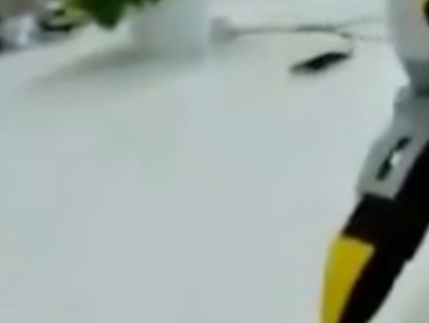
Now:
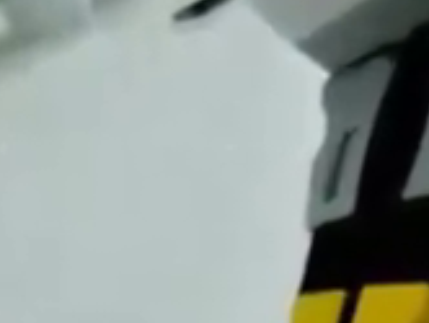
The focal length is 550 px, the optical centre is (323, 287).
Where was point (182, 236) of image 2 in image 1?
[303, 242]
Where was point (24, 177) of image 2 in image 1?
[165, 174]
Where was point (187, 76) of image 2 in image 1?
[304, 124]
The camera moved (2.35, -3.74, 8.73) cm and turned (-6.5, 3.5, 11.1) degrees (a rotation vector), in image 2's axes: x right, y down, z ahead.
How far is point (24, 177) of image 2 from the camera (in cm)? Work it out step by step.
Match in image 1: (165, 174)
Lens distortion: too large to triangulate
Estimated depth ≈ 31.7 cm
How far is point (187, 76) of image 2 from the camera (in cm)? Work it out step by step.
Match in image 1: (304, 124)
Lens distortion: too large to triangulate
Estimated depth ≈ 39.9 cm
